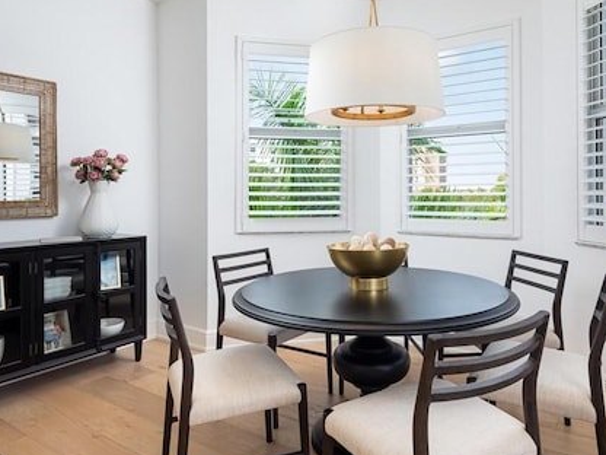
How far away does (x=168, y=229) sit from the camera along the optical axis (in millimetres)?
3789

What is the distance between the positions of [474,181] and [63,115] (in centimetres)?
302

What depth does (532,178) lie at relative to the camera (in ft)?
9.93

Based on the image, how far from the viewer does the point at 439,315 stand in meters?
1.59

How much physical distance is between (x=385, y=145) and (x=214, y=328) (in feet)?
6.51

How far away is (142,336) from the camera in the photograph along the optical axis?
11.1ft

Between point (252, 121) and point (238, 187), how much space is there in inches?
21.3

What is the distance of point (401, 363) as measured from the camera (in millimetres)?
2034

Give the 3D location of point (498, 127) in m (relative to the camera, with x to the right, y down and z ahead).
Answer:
(1.42, -0.72, 3.15)

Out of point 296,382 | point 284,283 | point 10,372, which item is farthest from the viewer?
point 10,372

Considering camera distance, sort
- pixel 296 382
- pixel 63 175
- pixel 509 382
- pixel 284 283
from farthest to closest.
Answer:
pixel 63 175 → pixel 284 283 → pixel 296 382 → pixel 509 382

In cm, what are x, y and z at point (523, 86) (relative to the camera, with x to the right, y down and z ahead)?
(155, -99, 303)

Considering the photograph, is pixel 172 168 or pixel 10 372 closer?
pixel 10 372

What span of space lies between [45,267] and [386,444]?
93.3 inches

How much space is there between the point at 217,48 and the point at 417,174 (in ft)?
6.05

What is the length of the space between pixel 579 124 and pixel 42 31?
11.8ft

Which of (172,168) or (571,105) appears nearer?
(571,105)

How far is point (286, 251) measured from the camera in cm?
362

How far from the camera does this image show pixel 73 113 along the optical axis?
330 centimetres

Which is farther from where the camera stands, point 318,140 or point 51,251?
point 318,140

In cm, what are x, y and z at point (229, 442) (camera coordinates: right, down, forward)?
(-35, 104, 227)

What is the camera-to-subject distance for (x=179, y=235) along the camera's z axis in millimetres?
3712

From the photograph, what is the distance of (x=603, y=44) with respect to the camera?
251 centimetres
